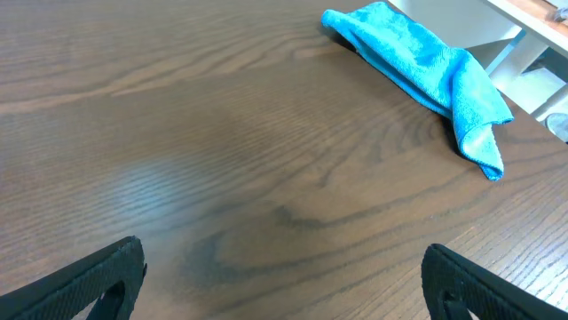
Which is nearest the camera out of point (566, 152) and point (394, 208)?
point (394, 208)
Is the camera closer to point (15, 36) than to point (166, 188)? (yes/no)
no
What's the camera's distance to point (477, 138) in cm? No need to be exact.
approx. 32 cm
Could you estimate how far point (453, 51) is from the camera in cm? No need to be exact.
approx. 39 cm
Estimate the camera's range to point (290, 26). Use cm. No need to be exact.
approx. 43 cm
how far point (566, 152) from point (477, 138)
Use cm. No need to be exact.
approx. 16 cm
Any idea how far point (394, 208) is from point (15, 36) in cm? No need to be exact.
approx. 45 cm
